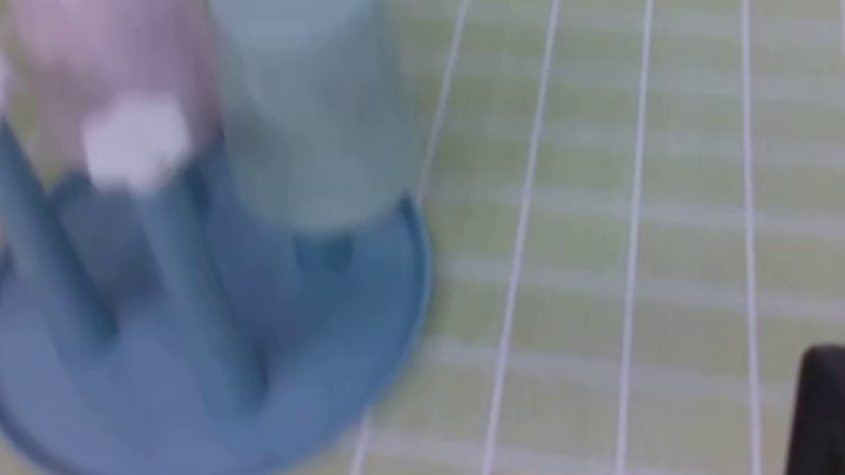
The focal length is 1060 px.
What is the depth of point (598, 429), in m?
0.412
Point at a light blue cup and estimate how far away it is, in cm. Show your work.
Pixel: (320, 129)
Endpoints: (224, 109), (398, 67)
Size in pixels = sqrt((398 - 224)^2 + (109 - 67)^2) = 179 px
Actual size ≈ 6.3 cm
Depth = focal length * actual size / size in pixels = 1060 * 6.3 / 179 = 37.3 cm
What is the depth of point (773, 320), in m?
0.441
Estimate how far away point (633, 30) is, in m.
0.561
